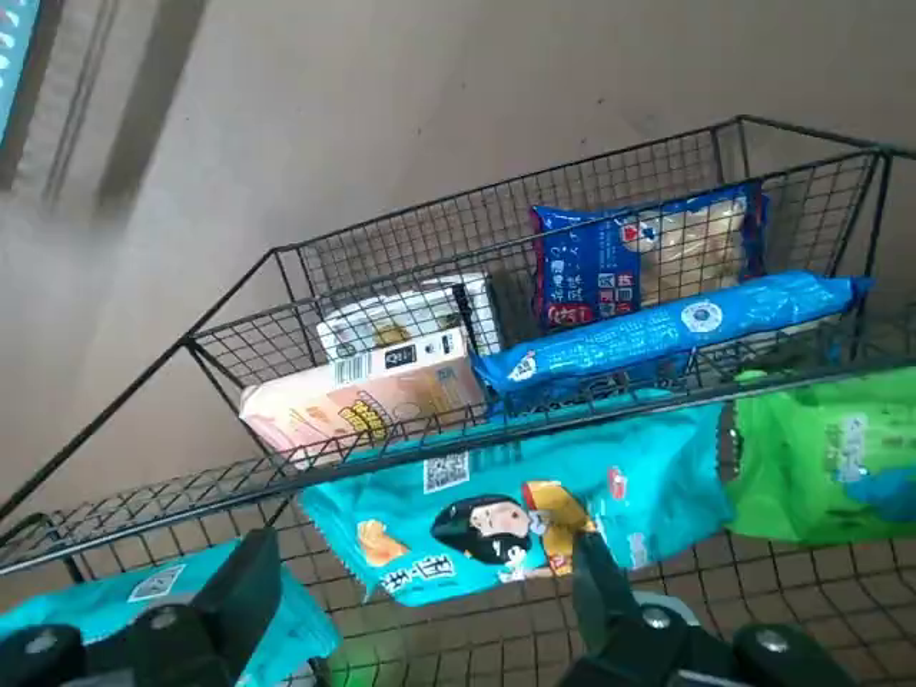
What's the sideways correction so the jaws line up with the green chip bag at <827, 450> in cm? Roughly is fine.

right: 11

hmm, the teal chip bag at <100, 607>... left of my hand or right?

left

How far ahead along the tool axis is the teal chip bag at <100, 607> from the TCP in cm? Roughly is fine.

3

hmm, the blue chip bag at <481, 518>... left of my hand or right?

right

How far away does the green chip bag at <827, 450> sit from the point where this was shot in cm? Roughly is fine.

14

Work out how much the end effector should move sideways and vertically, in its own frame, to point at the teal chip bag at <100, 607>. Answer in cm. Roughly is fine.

left: 12 and down: 4

